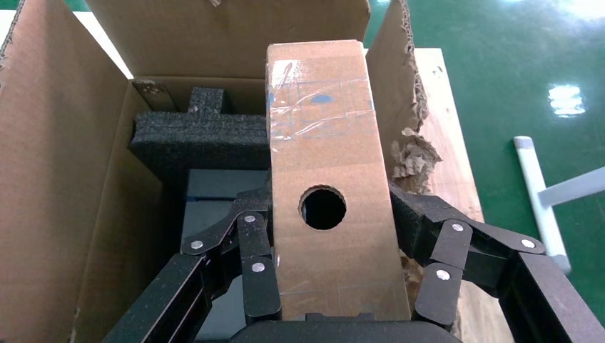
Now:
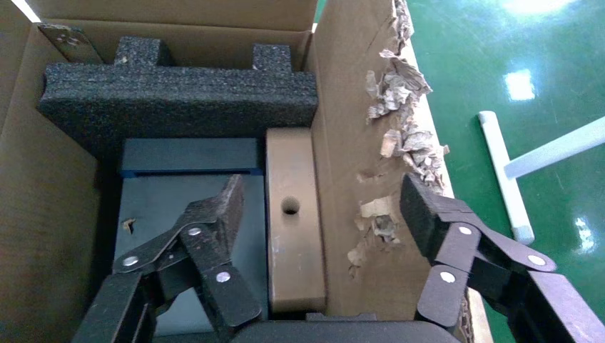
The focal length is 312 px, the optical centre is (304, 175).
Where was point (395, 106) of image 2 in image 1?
[413, 172]
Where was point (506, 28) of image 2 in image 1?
[546, 51]
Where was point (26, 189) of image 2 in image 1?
[118, 212]
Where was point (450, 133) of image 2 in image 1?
[484, 157]
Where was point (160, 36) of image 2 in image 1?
[223, 86]
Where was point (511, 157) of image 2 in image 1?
[548, 184]
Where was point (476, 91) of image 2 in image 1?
[512, 116]
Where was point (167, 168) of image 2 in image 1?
[222, 196]
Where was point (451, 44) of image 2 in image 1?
[487, 68]
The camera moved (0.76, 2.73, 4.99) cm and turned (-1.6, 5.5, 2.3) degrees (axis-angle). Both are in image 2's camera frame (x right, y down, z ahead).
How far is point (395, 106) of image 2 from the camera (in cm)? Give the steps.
Match in image 1: (413, 172)
Lens distortion: small
Corrected for the turn = (413, 172) rotated by (1.6, -5.5, -2.3) degrees = (380, 160)
Shift in y = 160 - 106 = 54 px
Pixels from centre = 160 - 175 = -15 px
Depth = (focal length × move down - pixels from centre × move ahead) / shift = (312 × 2.73 - (-15) × 4.99) / 54 = (851.76 - (-74.85)) / 54 = 926.61 / 54 = 17.2 cm
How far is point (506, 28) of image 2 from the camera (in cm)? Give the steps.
Match in image 1: (546, 51)
Lens distortion: small
Corrected for the turn = (546, 51) rotated by (1.6, -5.5, -2.3) degrees = (499, 41)
Shift in y = 41 - 28 = 13 px
Pixels from centre = 41 - 175 = -134 px
Depth = (focal length × move down - pixels from centre × move ahead) / shift = (312 × 2.73 - (-134) × 4.99) / 13 = (851.76 - (-668.66)) / 13 = 1520.42 / 13 = 117.0 cm
